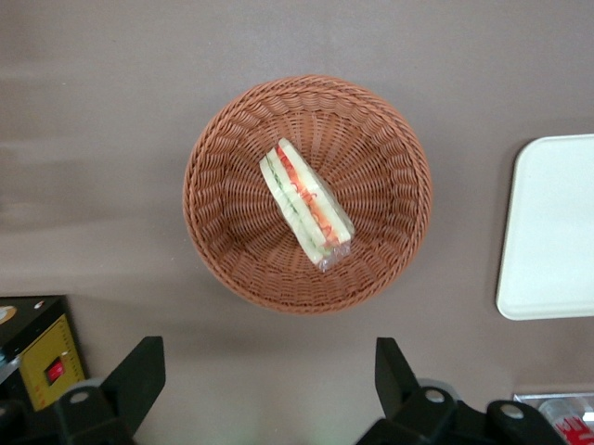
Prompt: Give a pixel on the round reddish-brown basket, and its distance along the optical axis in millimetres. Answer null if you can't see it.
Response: 218,232, 465 mm

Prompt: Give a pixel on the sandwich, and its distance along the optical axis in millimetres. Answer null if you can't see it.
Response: 305,205, 383 mm

